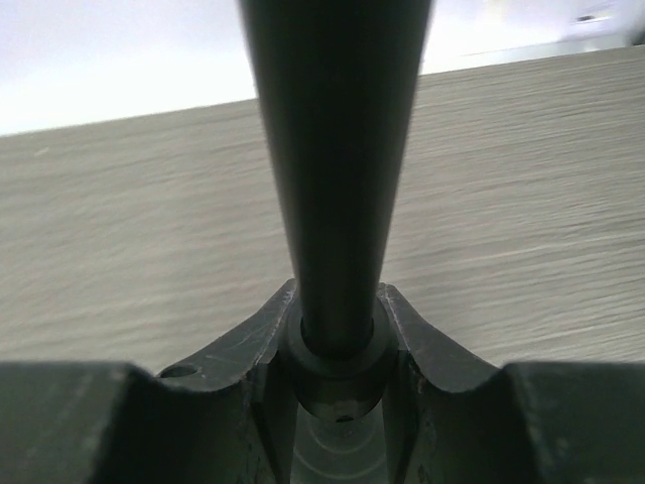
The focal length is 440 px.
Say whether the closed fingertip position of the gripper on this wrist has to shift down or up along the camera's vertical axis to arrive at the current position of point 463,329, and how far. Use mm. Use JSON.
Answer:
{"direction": "down", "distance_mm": 29}

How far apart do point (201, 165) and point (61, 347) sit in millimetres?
131

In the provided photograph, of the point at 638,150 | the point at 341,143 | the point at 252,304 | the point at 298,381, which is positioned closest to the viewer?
the point at 341,143

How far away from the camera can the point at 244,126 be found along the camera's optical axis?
300 millimetres

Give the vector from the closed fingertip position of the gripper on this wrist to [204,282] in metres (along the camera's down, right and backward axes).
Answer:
(0.006, -0.072, -0.101)

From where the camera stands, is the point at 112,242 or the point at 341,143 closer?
the point at 341,143

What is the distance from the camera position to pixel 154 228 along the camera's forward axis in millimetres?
270

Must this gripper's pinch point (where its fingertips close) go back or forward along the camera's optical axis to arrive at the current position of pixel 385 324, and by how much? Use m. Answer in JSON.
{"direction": "back", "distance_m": 0.050}

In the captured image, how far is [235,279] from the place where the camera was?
9.81 inches

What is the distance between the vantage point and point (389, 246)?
250 millimetres

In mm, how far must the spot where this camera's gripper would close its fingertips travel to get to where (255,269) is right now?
111

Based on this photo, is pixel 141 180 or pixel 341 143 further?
pixel 141 180

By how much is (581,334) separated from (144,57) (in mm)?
315

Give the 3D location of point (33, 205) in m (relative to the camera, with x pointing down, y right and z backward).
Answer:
(-0.023, -0.183, -0.286)

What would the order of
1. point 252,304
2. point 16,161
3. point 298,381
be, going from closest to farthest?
point 298,381 → point 252,304 → point 16,161

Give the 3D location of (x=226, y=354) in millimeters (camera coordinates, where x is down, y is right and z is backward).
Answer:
(22, -18, -85)

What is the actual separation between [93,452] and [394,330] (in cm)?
7.5

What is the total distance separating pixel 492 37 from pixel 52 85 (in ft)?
1.01

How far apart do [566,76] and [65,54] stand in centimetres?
33.9

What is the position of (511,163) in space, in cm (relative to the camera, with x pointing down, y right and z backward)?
(-4.9, 12.0, -26.9)

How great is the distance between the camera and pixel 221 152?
29.2 centimetres

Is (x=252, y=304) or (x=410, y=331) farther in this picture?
(x=252, y=304)

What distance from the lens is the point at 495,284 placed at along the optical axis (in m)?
0.23

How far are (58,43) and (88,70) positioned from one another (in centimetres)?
2.2

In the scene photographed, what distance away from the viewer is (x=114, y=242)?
26.8 cm

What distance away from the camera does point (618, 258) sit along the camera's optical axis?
0.771ft

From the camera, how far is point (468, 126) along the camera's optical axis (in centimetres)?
28.4
